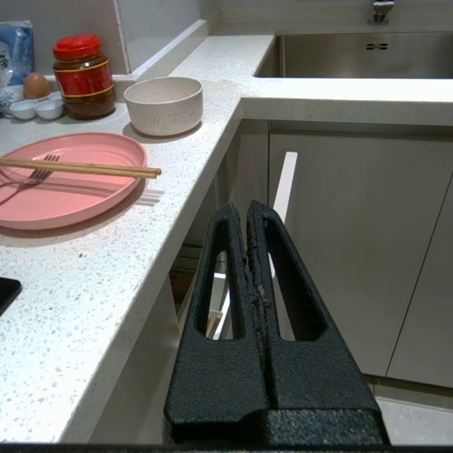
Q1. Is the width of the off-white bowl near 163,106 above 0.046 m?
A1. Yes.

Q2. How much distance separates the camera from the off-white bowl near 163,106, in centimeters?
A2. Looks like 56 cm.

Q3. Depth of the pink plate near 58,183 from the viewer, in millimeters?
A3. The camera is 494 mm from the pink plate near 58,183.

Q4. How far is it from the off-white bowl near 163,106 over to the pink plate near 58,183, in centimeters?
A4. It comes to 18 cm.

